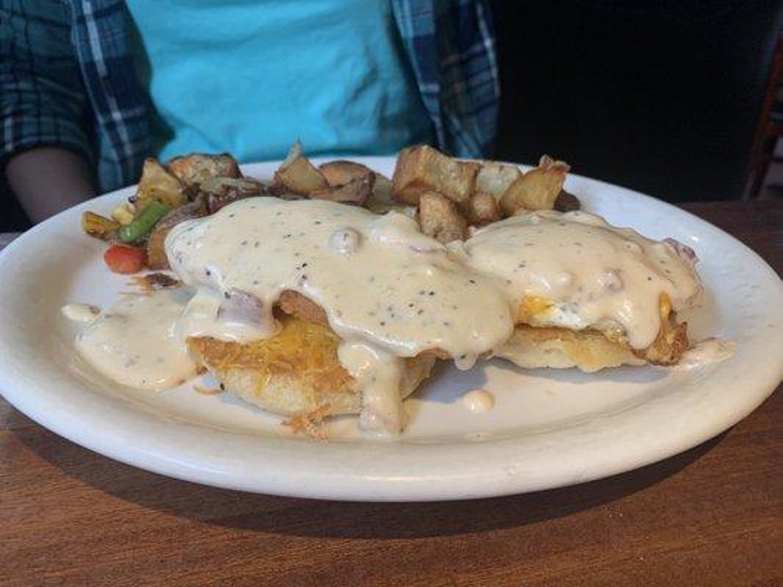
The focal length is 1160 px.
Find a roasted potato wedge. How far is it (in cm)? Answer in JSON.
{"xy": [432, 175], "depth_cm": 52.5}
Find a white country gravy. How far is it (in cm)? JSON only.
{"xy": [385, 289], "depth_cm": 41.6}
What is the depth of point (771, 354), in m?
0.427
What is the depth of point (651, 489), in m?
0.405
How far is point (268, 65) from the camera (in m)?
0.668
